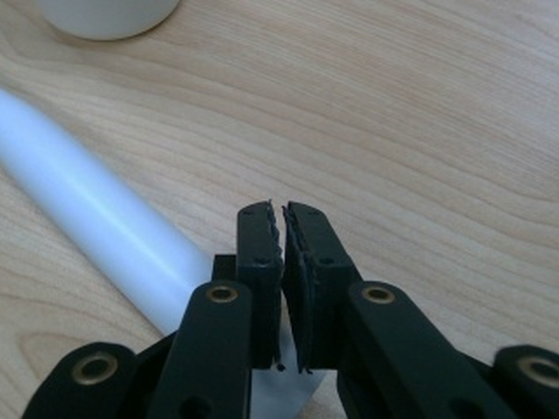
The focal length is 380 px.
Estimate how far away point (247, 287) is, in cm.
7.4
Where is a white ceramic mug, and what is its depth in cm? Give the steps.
Position in the image: (95, 20)
Endpoints: (48, 20), (163, 20)
Span in pixels = 163 - 48 = 115 px
Real span: about 5.0 cm
Depth = focal length * real span / span in pixels = 380 * 5.0 / 115 = 16.5 cm
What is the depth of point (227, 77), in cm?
16.4
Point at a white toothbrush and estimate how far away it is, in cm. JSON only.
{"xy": [142, 252], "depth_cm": 9.7}
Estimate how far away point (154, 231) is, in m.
0.103
